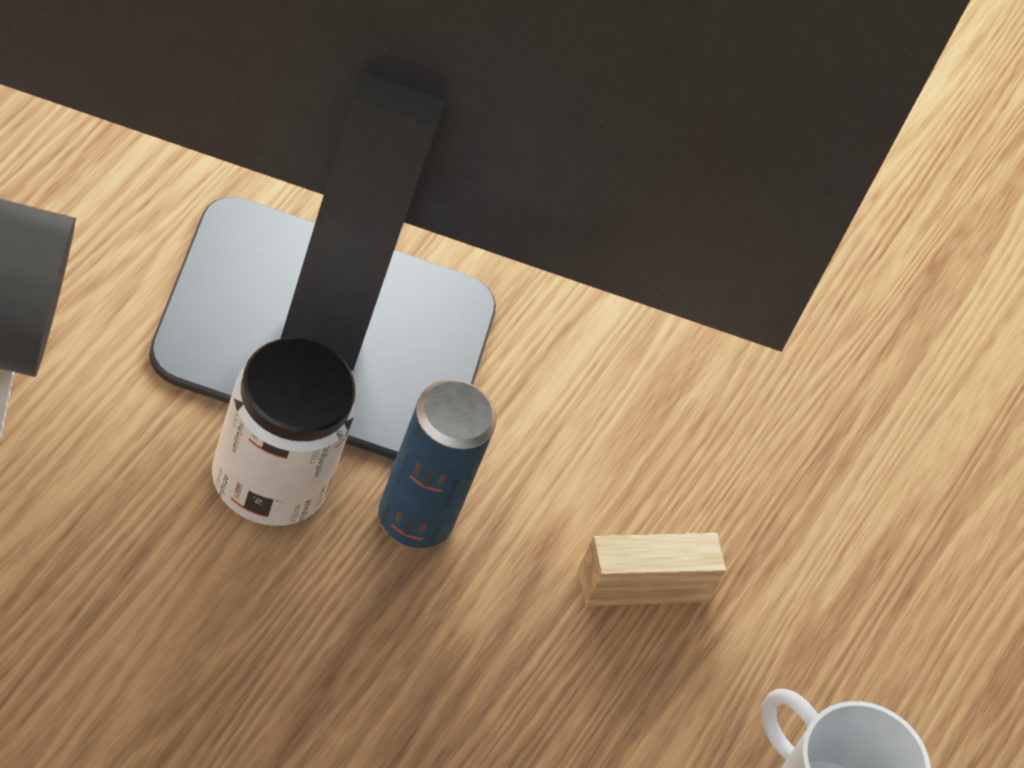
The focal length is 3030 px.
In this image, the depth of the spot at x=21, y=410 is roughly 2.03 m.
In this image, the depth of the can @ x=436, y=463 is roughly 1.95 m.
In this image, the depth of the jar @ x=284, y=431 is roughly 1.93 m.
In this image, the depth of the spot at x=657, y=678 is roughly 2.03 m.
